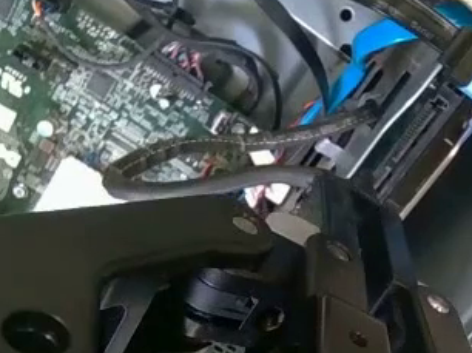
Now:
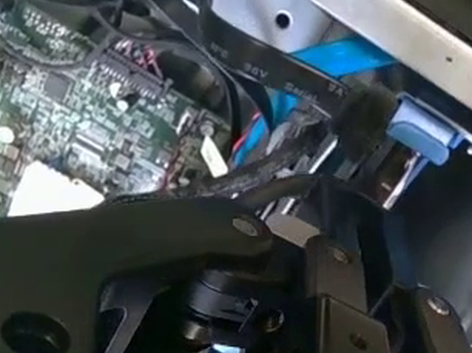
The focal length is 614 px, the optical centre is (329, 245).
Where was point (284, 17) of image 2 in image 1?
[348, 12]
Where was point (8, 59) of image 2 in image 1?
[57, 57]
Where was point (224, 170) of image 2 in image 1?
[268, 157]
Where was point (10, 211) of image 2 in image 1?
[35, 207]
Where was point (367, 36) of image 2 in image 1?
[464, 0]
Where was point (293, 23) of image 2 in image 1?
[354, 18]
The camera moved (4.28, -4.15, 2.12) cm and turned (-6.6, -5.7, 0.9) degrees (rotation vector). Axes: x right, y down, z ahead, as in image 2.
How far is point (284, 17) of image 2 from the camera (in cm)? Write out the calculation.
Match in image 1: (348, 12)
Lens distortion: small
Without the rotation = (348, 12) rotated by (6.6, 5.7, -0.9) degrees = (408, -76)
Shift in x = 408 - 284 = 124 px
Pixels from centre = 408 - 329 = 79 px
Depth = (focal length * move right - pixels from centre * move ahead) / shift = (614 * 4.28 - 79 * 2.12) / 124 = (2627.92 - 167.48) / 124 = 2460.44 / 124 = 19.8 cm
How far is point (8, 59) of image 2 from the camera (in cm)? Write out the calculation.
Match in image 1: (57, 57)
Lens distortion: small
Without the rotation = (57, 57) rotated by (6.6, 5.7, -0.9) degrees = (114, -11)
Shift in x = 114 - 8 = 106 px
Pixels from centre = 114 - 329 = -215 px
Depth = (focal length * move right - pixels from centre * move ahead) / shift = (614 * 4.28 - (-215) * 2.12) / 106 = (2627.92 - (-455.8)) / 106 = 3083.72 / 106 = 29.1 cm
